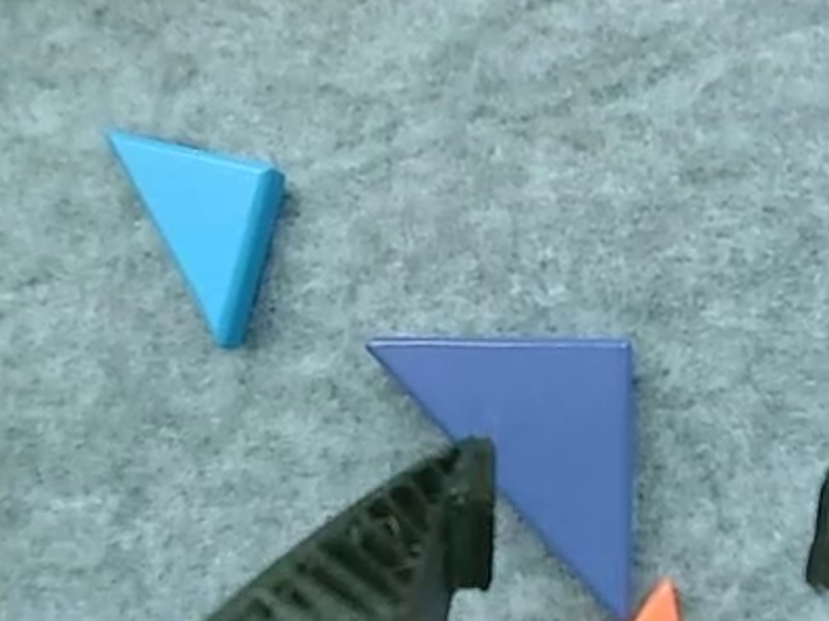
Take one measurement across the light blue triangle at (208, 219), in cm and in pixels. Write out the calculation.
Real size ≈ 2.4 cm
Endpoints: (167, 242), (284, 180)
Apparent size = sqrt((284 - 167)^2 + (242 - 180)^2) = 132 px
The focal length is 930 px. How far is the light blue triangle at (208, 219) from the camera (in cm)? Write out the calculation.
Distance from the camera = focal length * real size / apparent size = 930 * 2.4 / 132 = 16.9 cm
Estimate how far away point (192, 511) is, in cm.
17.4
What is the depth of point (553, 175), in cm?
17.5
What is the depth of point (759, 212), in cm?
17.0
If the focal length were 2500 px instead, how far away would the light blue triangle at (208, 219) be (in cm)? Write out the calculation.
Distance from the camera = focal length * real size / apparent size = 2500 * 2.4 / 132 = 45.5 cm
